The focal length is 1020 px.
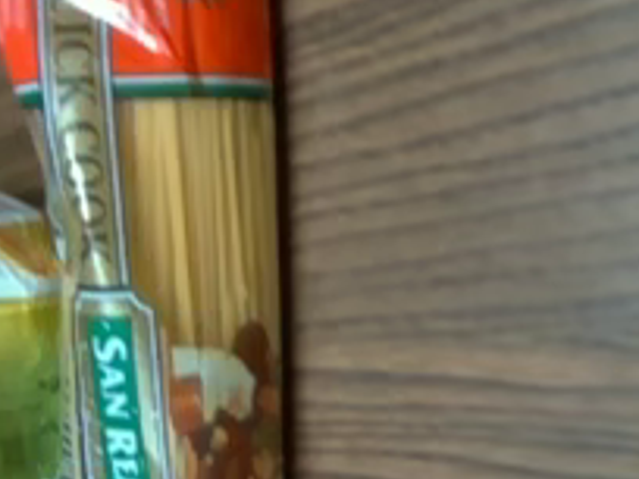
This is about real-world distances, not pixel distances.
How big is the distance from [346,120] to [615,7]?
8.0cm

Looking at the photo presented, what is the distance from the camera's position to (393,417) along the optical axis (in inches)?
11.11

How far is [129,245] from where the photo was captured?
0.26 m

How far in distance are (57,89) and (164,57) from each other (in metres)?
0.03

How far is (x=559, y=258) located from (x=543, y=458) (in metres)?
0.05

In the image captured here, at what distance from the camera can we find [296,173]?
0.973 feet

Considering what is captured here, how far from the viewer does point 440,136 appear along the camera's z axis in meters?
0.27

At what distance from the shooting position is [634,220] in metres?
0.24

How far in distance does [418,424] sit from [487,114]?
0.09m

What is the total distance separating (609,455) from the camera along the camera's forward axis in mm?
248

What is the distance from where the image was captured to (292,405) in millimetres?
300

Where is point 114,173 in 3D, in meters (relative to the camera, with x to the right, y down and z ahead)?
(-0.050, -0.016, 0.264)

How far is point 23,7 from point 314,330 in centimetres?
11.4

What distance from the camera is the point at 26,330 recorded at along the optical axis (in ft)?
1.03

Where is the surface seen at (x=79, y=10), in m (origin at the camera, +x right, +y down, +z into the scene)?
(-0.058, -0.056, 0.266)

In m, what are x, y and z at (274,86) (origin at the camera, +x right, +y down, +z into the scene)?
(-0.012, -0.043, 0.299)

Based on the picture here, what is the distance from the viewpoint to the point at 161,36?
26.6 centimetres

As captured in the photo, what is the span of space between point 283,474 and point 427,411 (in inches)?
1.90
